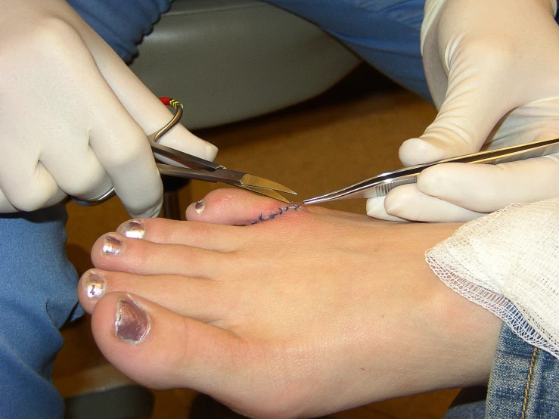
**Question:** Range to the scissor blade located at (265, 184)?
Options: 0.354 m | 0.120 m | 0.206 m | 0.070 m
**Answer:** 0.354 m

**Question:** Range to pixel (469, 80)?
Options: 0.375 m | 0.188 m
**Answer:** 0.375 m

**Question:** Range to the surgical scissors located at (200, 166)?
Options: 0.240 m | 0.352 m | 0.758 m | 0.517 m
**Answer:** 0.352 m

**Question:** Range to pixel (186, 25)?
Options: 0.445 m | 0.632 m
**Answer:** 0.445 m

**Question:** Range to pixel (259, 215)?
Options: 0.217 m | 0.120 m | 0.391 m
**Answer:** 0.391 m

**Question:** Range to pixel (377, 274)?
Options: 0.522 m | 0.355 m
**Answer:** 0.355 m

